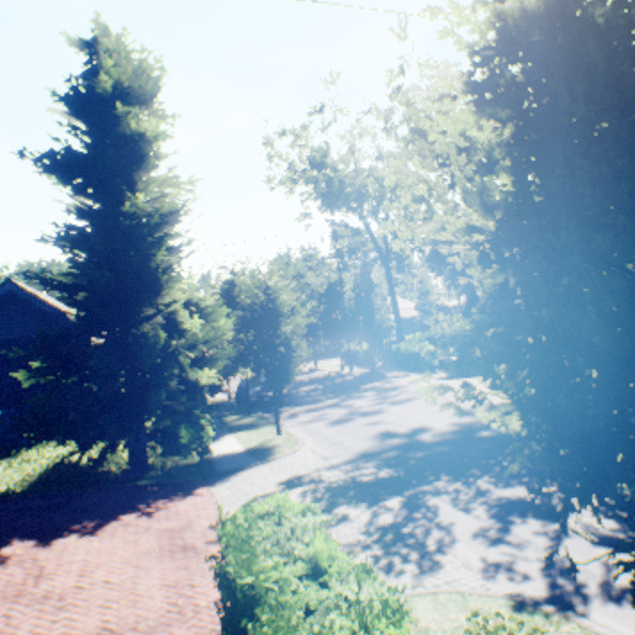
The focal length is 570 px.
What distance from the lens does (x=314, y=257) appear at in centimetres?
7937

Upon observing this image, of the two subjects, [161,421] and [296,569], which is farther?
[161,421]

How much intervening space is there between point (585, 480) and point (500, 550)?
244 inches

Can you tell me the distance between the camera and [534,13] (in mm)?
3883

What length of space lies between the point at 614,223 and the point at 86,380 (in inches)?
631

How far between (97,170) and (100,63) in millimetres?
3846

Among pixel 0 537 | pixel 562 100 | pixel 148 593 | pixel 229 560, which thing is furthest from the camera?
pixel 0 537

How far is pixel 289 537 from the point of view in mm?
7264

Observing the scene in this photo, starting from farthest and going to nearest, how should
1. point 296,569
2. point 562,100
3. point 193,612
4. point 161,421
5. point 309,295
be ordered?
point 309,295 → point 161,421 → point 193,612 → point 296,569 → point 562,100

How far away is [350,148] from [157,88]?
27.2 metres

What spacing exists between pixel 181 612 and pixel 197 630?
0.68 metres

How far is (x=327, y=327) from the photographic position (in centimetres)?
4755

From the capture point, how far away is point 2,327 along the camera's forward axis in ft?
76.0

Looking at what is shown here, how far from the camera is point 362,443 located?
1957 cm

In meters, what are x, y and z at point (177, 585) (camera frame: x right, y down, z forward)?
(-2.25, 4.37, 10.46)

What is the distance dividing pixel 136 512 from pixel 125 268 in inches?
269

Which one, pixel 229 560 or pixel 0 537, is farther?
pixel 0 537

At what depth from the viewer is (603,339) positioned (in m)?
4.16

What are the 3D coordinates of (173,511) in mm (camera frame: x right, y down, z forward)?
(-3346, 4525, 14878)

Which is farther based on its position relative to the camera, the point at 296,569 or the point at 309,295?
the point at 309,295

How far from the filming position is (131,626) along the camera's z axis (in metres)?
9.11

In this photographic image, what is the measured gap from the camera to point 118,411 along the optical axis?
17743 mm

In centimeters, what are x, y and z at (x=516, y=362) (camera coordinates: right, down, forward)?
(158, 34, 443)
